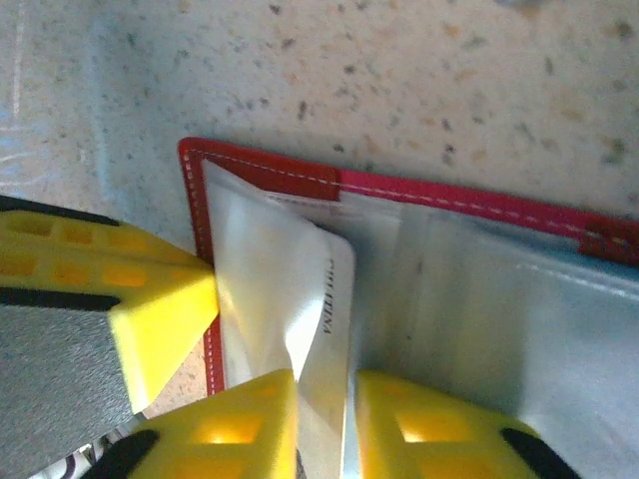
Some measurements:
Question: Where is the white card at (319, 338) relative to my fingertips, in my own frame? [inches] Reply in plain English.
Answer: The TCP reaches the white card at (319, 338) after a tool-frame translation of 0.1 inches to the left, 0.5 inches up and 0.1 inches forward.

